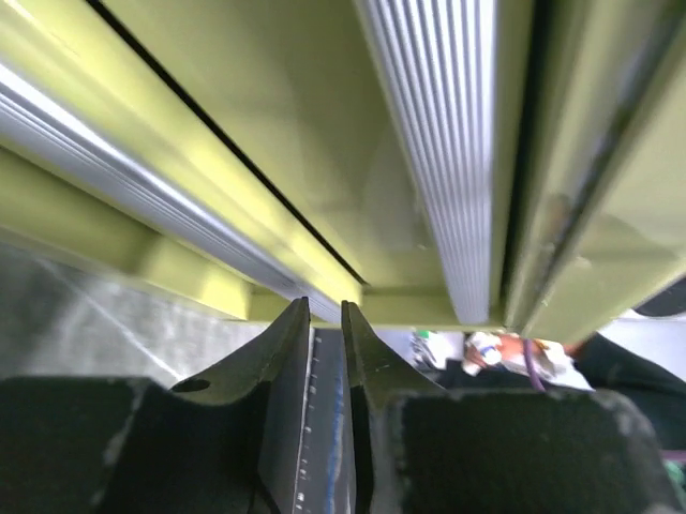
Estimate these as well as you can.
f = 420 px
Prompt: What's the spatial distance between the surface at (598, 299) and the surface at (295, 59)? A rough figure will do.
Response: 11 centimeters

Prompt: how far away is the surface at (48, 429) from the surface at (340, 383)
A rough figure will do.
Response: 39 centimeters

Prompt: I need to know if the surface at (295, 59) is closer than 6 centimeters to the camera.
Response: No

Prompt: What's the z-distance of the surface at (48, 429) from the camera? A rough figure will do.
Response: 3 centimeters

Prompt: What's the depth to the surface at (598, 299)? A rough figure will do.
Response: 13 centimeters

